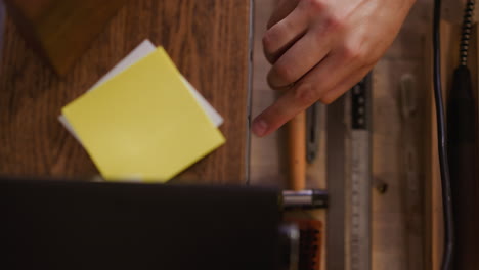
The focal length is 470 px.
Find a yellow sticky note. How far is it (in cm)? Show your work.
Pixel: (142, 124)
Endpoints: (64, 116), (220, 132)
Size in pixels = √((220 − 64)² + (132 − 116)²) = 157 px
Actual size ≈ 10.3 cm
Distance from the camera = focal length × actual size / size in pixels = 470 × 10.3 / 157 = 30.8 cm
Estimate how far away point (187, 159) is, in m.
0.306
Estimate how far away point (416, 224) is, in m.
0.421
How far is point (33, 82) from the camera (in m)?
0.311
